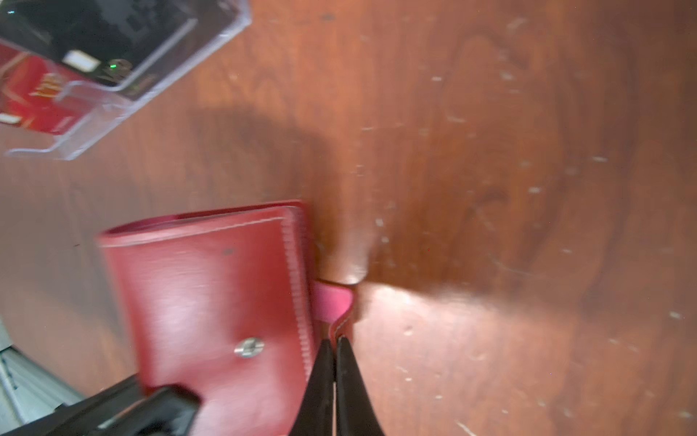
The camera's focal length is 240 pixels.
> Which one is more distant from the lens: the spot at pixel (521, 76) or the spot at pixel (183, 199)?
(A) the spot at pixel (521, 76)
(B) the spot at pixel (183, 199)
B
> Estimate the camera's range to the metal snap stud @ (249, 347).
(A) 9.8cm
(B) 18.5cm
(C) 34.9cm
A
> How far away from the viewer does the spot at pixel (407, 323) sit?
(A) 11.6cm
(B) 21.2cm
A
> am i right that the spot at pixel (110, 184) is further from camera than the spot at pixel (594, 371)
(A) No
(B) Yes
B
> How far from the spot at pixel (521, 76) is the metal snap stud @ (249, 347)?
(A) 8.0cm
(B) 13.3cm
B
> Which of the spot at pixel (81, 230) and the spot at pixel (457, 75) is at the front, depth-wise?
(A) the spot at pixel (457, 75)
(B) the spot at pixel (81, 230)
A
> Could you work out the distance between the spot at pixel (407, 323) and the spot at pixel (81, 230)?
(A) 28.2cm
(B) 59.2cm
A
